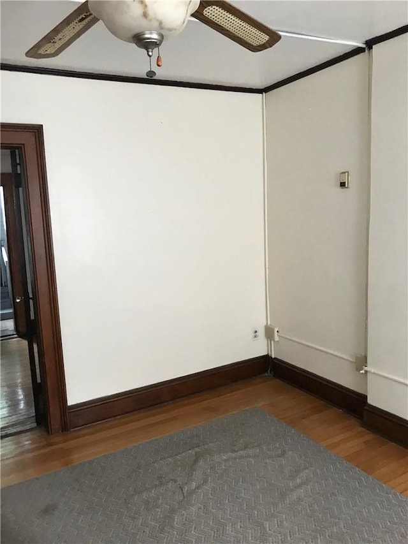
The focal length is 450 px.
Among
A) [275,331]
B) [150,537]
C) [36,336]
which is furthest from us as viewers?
[275,331]

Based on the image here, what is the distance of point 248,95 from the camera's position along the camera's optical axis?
12.2ft

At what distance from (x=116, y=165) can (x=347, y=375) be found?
7.37 ft

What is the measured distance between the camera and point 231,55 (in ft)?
9.62

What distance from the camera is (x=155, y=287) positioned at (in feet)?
11.3

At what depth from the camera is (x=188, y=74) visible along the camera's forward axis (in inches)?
127

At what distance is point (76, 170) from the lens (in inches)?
121

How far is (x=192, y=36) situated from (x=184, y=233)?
143 centimetres

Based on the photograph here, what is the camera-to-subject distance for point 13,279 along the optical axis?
522cm

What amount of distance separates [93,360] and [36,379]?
47 centimetres

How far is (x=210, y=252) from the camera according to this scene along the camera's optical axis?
368 cm

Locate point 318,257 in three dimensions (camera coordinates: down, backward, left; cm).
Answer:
(-11, -345, -87)

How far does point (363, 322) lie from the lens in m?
3.14

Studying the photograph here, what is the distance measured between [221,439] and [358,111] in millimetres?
2340

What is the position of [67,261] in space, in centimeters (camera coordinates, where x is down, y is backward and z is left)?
(-7, -312, 94)

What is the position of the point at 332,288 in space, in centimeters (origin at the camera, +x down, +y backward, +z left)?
(12, -336, -95)

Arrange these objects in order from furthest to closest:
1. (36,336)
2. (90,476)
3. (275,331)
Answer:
1. (275,331)
2. (36,336)
3. (90,476)

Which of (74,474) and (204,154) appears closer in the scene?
(74,474)

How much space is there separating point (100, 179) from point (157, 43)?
6.00 feet

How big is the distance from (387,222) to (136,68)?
6.28 ft

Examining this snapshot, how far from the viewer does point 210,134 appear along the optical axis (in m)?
3.56

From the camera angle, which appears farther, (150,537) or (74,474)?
(74,474)
